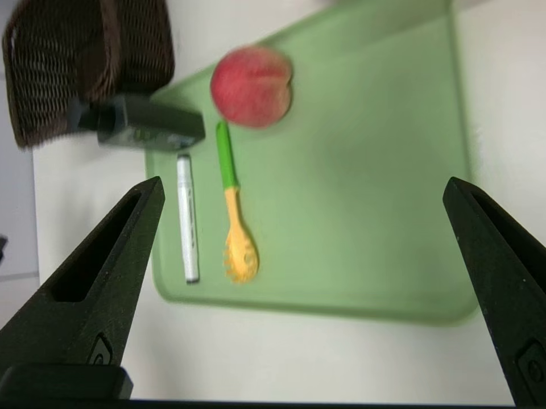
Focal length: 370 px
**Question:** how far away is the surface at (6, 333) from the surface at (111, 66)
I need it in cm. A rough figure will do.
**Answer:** The distance is about 37 centimeters.

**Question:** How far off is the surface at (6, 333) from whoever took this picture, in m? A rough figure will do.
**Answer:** It's roughly 0.06 meters from the lens.

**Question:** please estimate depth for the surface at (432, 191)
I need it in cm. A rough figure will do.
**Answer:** 28 centimeters.

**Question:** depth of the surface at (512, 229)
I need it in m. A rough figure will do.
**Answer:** 0.09 meters, roughly.

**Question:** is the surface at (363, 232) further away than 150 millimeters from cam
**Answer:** Yep

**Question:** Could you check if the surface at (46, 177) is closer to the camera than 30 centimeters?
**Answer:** Nope

